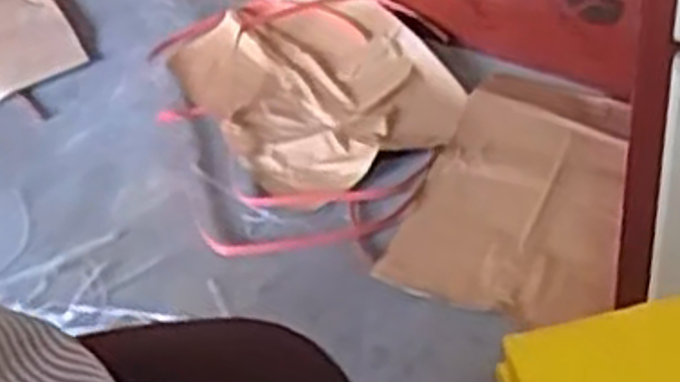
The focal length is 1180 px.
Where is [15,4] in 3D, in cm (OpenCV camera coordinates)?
(-42.4, -24.5, 158.3)

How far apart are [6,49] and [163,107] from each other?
27.0 centimetres

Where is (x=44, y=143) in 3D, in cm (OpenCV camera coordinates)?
(-33.9, -5.6, 139.3)

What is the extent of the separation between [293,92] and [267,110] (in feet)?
0.175

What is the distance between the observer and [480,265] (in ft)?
3.963

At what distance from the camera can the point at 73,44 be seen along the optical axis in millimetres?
1523

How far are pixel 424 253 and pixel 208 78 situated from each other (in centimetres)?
39.3

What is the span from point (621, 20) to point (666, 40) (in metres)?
0.656

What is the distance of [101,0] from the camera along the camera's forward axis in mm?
1582

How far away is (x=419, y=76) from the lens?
1348 millimetres

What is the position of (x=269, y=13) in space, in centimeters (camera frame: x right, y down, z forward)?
(-8.8, -22.3, 149.1)

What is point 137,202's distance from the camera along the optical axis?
4.325 ft

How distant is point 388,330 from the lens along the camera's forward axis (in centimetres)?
113.9

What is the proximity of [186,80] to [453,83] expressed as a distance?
1.126ft

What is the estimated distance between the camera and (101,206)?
52.23 inches

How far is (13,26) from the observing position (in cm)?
155.3

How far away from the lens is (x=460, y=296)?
120.1 cm
